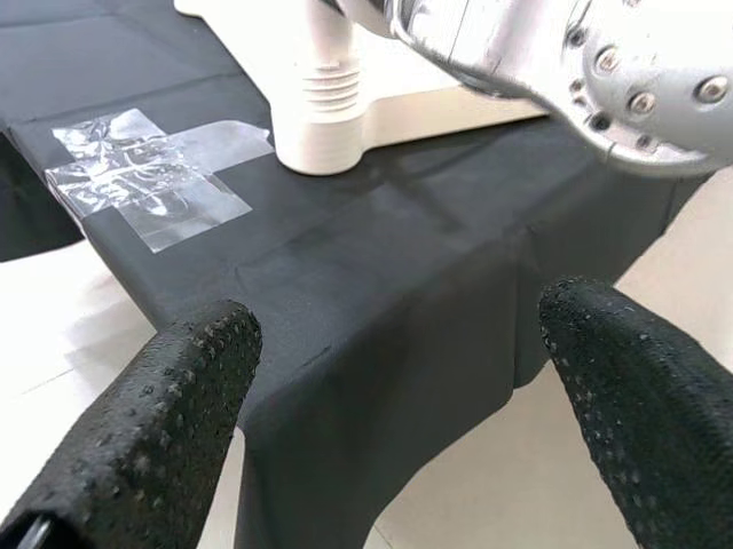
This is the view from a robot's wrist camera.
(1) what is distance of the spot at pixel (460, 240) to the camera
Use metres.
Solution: 0.231 m.
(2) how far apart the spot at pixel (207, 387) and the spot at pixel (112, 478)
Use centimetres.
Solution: 2.1 cm.
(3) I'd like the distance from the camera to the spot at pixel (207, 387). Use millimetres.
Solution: 74 mm.
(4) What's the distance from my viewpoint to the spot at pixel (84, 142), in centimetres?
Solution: 26.9 cm.
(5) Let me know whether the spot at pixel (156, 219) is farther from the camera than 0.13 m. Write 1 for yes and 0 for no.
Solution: 1
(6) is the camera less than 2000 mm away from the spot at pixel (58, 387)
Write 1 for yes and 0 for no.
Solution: 1
